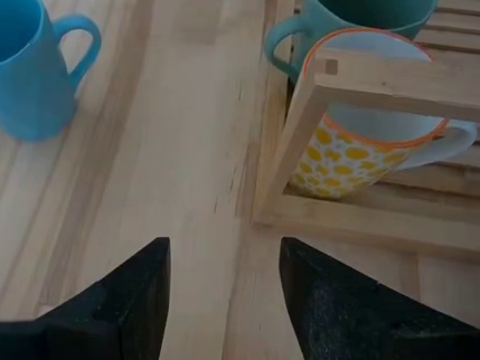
**Question:** Which sits closer to the frame's right border: the handle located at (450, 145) or the yellow-dotted mug?
**Answer:** The handle.

**Question:** If the handle stays put and the yellow-dotted mug is nudged so they separate, which way is the yellow-dotted mug nudged, right or left, as the camera sees it?
**Answer:** Left.

